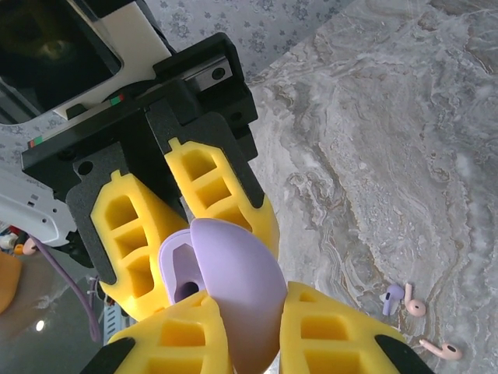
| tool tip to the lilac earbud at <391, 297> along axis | 16.3 centimeters. |
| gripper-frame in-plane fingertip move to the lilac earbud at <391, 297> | Right by 14.6 centimeters; down by 16.3 centimeters. |
